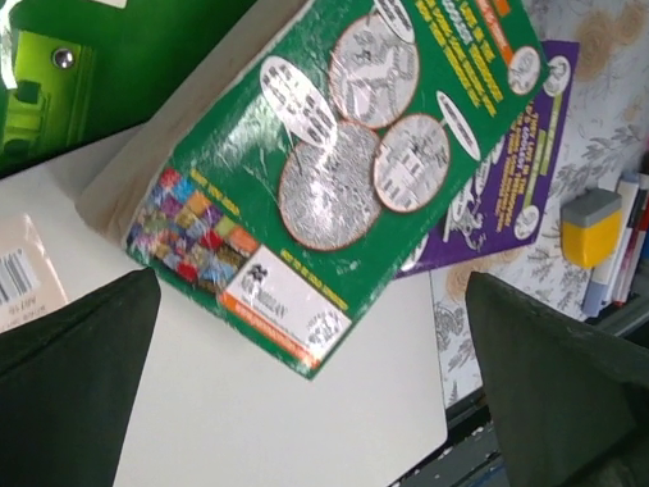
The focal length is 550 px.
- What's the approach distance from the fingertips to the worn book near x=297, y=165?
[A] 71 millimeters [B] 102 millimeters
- A
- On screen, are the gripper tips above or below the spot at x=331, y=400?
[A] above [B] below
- A
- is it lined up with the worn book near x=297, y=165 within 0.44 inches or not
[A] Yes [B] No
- B
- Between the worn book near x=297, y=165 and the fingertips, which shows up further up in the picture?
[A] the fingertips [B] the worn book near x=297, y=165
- B
